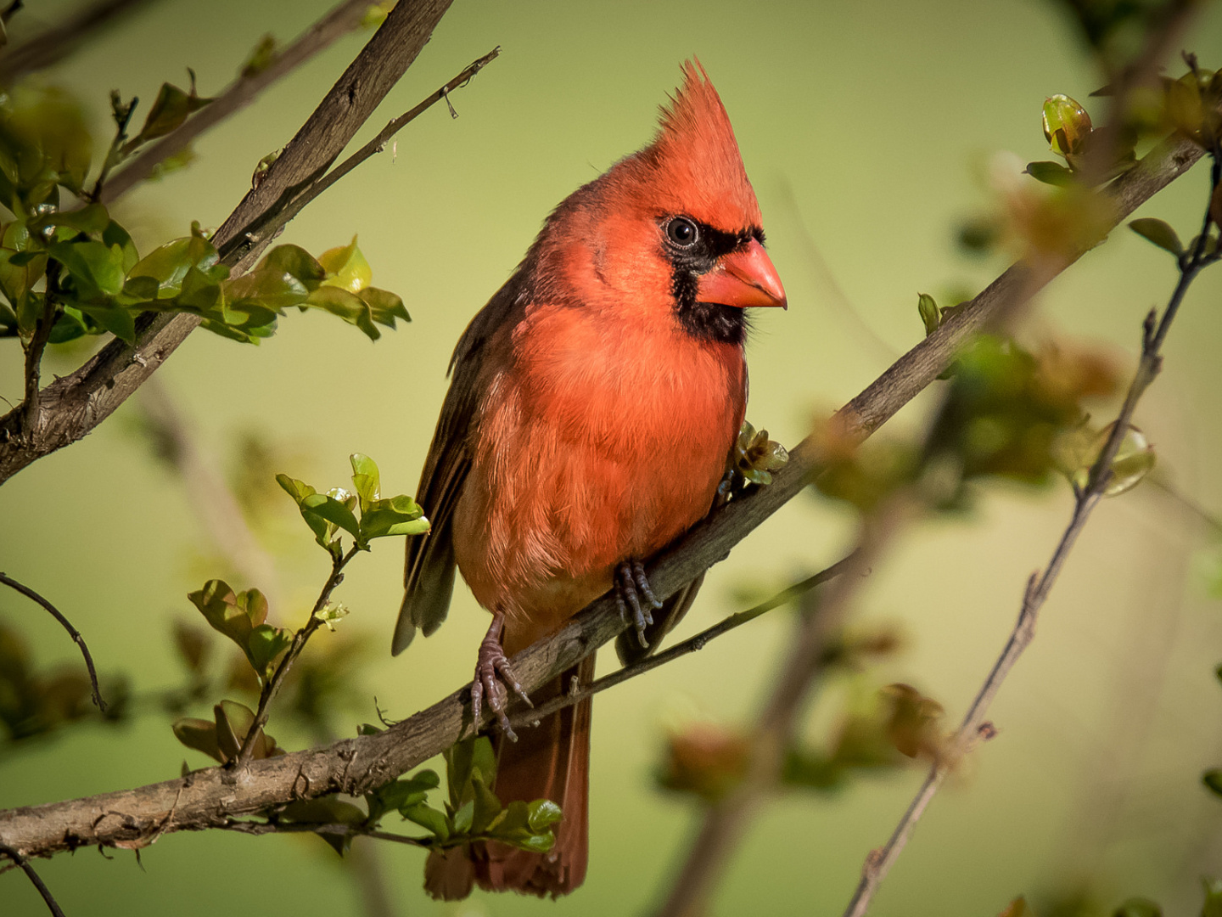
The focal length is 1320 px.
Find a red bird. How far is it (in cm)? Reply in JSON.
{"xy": [588, 441], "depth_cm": 33.7}
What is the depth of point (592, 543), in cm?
34.3
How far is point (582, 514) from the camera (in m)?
0.34
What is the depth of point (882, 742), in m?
0.23
